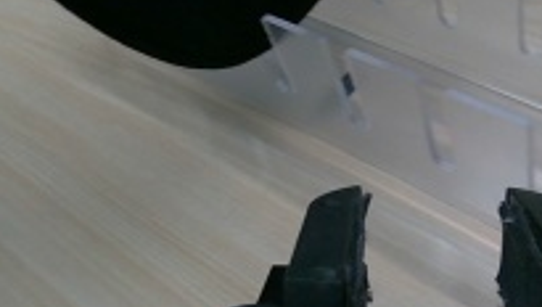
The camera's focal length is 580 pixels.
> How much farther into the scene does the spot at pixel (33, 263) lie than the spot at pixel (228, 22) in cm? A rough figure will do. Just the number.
5
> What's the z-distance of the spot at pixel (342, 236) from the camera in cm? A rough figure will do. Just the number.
8
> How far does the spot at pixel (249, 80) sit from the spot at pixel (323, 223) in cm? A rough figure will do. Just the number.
21
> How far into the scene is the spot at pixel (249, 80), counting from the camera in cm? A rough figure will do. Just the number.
30
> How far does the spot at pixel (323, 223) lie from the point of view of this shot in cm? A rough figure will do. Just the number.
9
